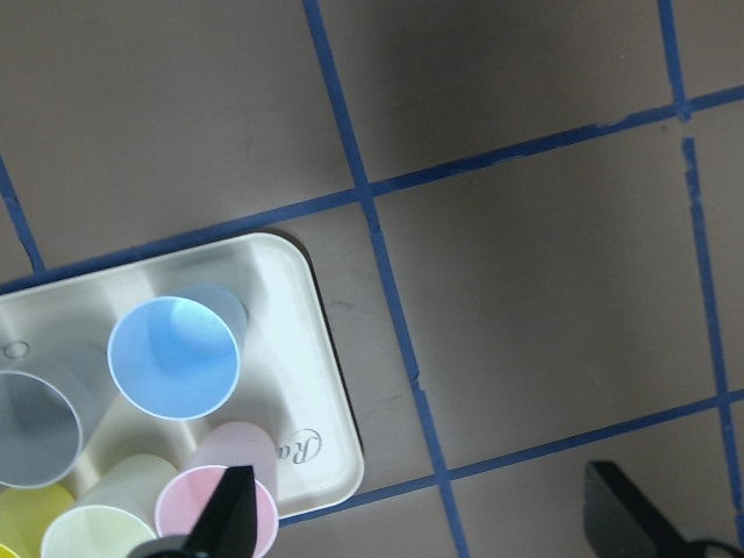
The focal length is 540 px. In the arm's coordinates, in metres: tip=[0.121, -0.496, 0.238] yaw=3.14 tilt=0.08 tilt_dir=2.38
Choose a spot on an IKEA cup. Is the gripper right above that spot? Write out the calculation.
IKEA cup: at (27, 510)
Going straight down, the gripper lands at: (373, 300)
Gap right in the image ≈ -0.249 m
Gap up in the image ≈ -0.132 m
Image right, in the arm's axes = (cos(yaw), sin(yaw)) = (cos(3.14), sin(3.14)) = (-1.000, 0.002)
Image up, in the arm's axes = (-sin(yaw), cos(yaw)) = (-0.002, -1.000)
Move = gap right × image right + gap up × image up = -0.249 × (-1.000, 0.002) + (-0.132) × (-0.002, -1.000) = (0.249, 0.132) m
New position = tip + move = (0.121, -0.496) + (0.249, 0.132) = (0.370, -0.364) m
Distance to move = √(0.249² + 0.132²) = 0.282 m
Lined up (within 0.02 m)? 0.282 ≥ 0.02, so no
